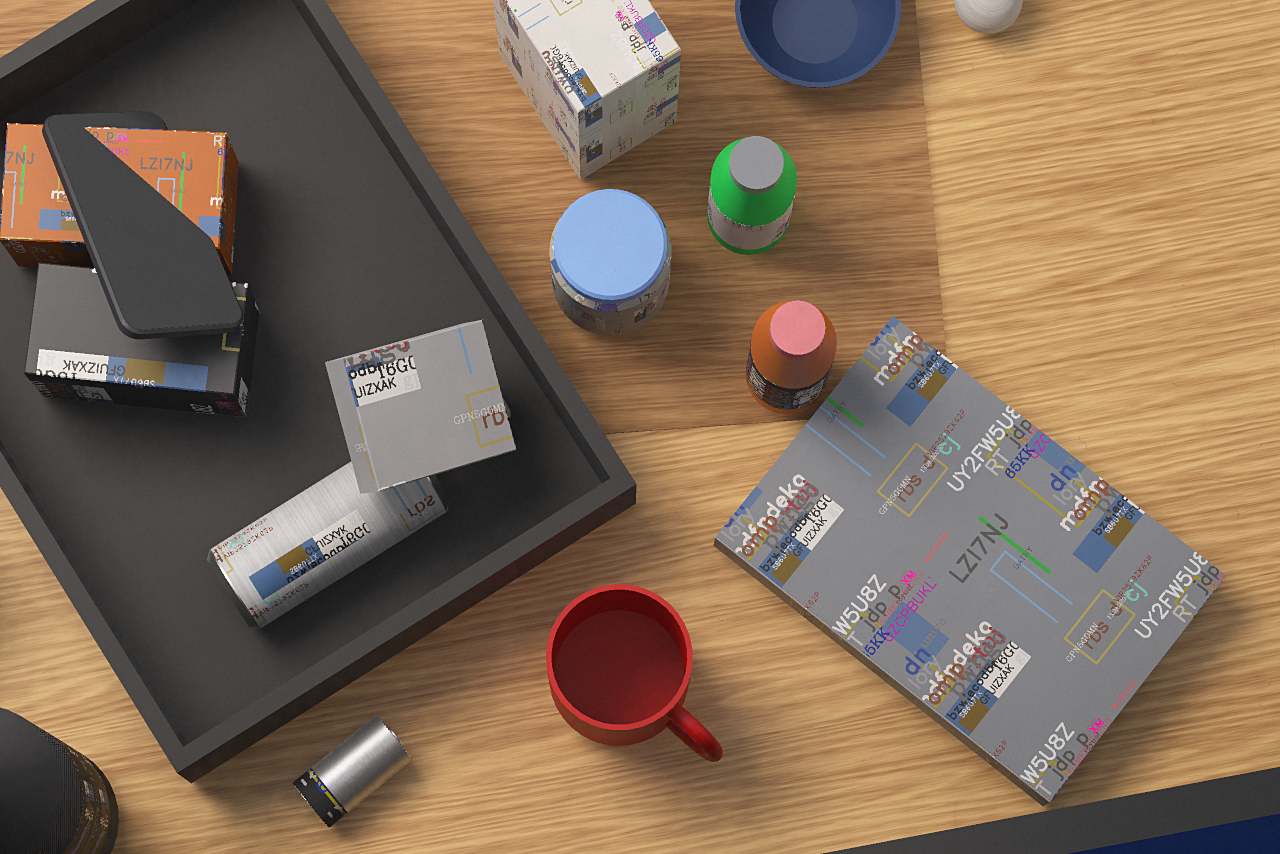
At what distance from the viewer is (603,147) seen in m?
2.228

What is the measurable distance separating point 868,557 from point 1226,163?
0.323 meters

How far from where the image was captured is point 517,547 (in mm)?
2160

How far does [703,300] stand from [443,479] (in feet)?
0.603

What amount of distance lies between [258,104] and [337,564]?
28.5 centimetres

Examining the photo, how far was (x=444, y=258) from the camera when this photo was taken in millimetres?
2261

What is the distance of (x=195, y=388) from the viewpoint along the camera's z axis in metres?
2.170

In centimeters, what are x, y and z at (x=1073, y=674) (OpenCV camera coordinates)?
(24.4, 14.0, 219.1)

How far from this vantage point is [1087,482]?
86.98 inches

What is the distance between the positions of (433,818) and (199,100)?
0.442 metres

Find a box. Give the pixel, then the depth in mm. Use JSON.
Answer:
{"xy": [420, 406], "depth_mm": 2158}

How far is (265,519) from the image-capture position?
7.195 ft

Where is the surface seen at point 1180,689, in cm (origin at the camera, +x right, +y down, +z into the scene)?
(31.0, 15.0, 222.7)

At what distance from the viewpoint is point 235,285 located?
218.0cm

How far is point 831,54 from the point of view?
2.282m
